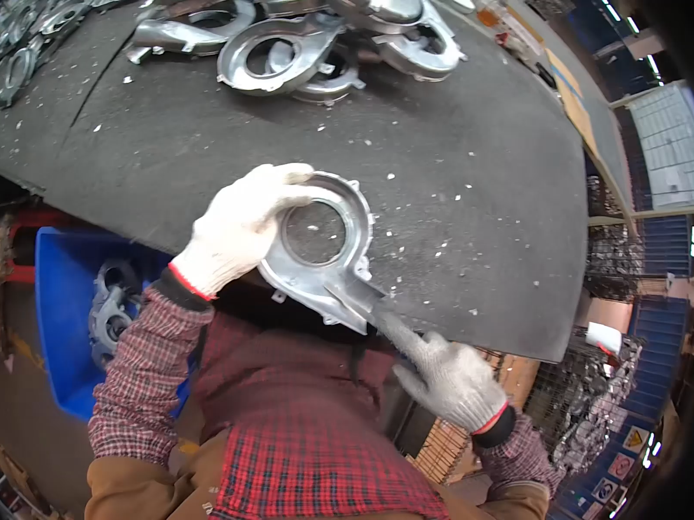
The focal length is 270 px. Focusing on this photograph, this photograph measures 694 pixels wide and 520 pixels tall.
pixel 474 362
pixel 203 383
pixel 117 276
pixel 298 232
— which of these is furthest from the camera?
pixel 117 276

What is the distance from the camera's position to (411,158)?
0.38 m

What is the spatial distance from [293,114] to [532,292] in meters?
0.56

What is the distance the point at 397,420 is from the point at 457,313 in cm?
103.9

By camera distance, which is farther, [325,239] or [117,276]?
[117,276]

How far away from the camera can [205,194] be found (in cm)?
30.1

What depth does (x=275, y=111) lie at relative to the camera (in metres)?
0.33

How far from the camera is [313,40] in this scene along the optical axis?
0.29 m

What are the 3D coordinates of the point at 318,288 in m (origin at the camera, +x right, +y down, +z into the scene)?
(-0.036, 0.036, 0.337)

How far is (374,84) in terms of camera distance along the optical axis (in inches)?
14.44

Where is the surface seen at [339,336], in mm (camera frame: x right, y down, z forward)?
(-12, 148, 504)

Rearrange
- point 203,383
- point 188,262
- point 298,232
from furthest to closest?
point 203,383 → point 298,232 → point 188,262

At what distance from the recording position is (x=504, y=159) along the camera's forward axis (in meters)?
0.45

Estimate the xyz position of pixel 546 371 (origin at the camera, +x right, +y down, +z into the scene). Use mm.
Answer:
(1480, 790, 1417)

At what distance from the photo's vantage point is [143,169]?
0.895ft

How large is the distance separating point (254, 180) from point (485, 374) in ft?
1.18

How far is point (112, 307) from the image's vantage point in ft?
1.79

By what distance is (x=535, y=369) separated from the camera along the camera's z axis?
1406 millimetres

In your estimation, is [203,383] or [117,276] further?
[117,276]

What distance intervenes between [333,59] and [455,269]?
0.39 m

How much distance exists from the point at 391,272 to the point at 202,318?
25.2 centimetres

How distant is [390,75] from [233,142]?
286 mm

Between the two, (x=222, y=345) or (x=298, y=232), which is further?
(x=222, y=345)
